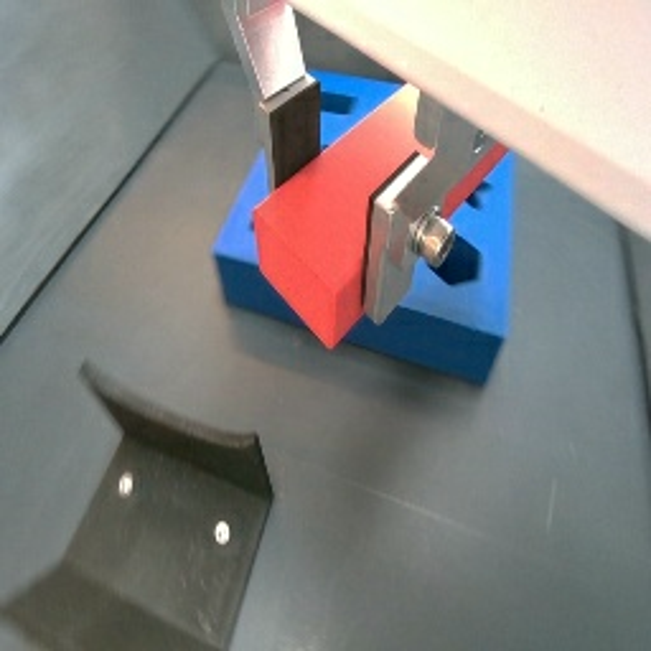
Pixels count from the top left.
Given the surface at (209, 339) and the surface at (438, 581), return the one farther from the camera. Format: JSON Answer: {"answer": "surface at (209, 339)"}
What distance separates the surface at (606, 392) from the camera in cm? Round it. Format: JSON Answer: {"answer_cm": 31}
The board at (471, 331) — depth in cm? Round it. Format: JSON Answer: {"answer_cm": 28}
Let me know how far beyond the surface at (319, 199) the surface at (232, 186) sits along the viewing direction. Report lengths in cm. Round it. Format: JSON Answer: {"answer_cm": 30}
